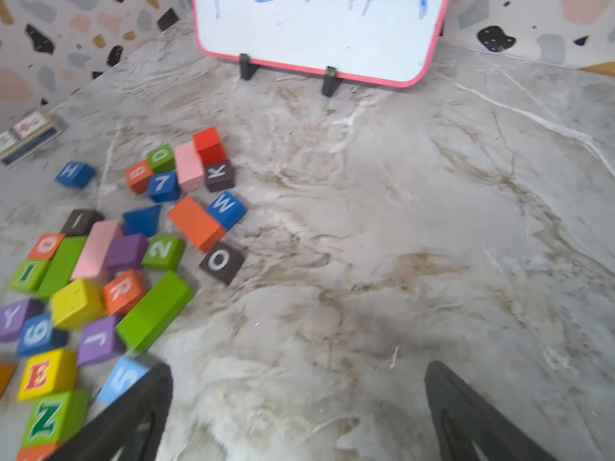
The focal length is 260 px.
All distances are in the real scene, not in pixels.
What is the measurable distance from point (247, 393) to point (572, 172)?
0.346 metres

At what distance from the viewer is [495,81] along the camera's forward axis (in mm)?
331

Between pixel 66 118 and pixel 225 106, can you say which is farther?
pixel 66 118

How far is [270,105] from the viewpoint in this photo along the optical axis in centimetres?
35.6

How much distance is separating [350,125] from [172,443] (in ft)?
1.089

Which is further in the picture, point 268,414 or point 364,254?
point 364,254

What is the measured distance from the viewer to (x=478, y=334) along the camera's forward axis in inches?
7.75

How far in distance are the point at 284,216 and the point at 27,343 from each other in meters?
0.243

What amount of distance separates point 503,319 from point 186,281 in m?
0.265

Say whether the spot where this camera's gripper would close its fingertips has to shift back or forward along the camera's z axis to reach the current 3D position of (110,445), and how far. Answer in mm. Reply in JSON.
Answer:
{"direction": "back", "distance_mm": 31}

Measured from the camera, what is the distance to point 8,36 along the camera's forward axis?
15.84 inches

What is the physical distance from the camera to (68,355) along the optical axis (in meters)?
0.207

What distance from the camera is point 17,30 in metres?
0.407

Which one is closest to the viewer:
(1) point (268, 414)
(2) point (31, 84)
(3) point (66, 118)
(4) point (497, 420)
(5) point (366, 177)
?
(4) point (497, 420)

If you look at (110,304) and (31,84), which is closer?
(110,304)

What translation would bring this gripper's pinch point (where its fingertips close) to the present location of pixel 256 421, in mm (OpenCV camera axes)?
(-34, 76, 88)

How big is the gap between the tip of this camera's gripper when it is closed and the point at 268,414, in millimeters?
118

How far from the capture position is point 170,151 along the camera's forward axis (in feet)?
1.021

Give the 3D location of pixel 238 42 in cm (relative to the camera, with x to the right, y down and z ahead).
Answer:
(-10.2, -25.7, 37.5)

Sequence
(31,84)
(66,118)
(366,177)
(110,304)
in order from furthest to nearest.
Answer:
(31,84) > (66,118) > (366,177) > (110,304)

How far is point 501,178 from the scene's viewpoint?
26.0 cm

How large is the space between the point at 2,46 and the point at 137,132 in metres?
0.294

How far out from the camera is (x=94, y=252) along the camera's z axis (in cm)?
25.0

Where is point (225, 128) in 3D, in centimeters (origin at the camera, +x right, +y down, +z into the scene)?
(-11.0, -12.7, 34.3)

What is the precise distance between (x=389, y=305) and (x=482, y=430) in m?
0.145

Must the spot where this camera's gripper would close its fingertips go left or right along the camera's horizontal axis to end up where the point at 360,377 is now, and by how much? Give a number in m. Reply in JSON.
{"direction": "right", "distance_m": 0.041}

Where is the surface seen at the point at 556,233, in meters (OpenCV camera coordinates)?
(0.212, 0.002, 0.228)
